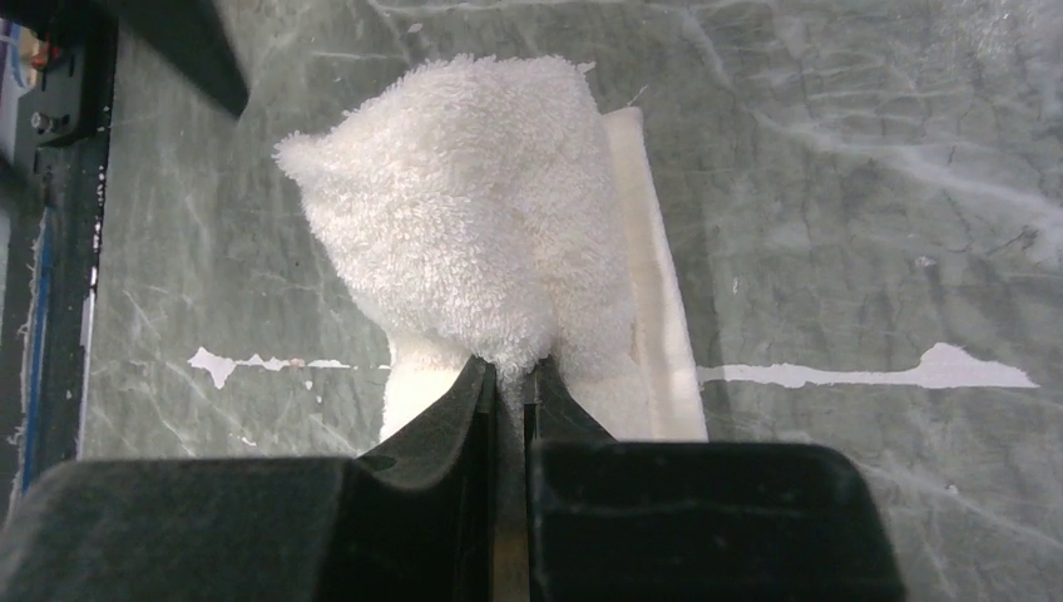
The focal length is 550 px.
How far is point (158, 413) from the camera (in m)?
0.28
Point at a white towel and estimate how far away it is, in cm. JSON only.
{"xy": [470, 225], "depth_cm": 12.1}
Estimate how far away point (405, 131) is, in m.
0.12
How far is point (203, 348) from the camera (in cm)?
27.0
